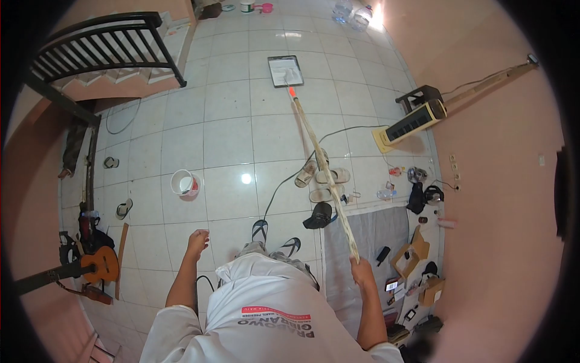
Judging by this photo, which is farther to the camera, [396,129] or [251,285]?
[396,129]

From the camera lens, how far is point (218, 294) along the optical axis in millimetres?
382

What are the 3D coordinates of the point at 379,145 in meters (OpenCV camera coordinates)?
(0.873, -0.438, 1.535)

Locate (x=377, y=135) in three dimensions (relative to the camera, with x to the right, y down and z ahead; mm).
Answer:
(855, -530, 1527)

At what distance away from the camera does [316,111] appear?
1.479m

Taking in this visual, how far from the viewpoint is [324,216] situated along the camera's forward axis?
1.397 meters

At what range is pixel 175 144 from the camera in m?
1.306

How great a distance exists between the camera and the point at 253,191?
1.384 metres

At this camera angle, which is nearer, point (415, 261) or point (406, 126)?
point (406, 126)

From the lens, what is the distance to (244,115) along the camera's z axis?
55.44 inches

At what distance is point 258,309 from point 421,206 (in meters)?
1.918

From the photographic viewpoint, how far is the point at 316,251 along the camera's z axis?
4.667 ft

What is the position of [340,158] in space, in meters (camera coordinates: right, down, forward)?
(0.460, -0.286, 1.497)

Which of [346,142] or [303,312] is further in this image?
[346,142]

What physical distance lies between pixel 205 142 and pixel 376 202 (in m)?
1.517

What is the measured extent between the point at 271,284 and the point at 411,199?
1.714m

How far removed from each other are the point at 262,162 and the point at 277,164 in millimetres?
121

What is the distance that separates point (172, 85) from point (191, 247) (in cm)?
158.2

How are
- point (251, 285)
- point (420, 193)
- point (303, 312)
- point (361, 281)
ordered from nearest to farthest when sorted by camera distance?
point (303, 312), point (251, 285), point (361, 281), point (420, 193)

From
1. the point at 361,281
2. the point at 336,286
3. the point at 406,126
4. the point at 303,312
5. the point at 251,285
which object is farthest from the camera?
the point at 336,286

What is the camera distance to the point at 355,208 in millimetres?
1474

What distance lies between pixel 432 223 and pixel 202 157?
2.321 metres

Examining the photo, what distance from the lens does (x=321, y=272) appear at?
4.600 ft
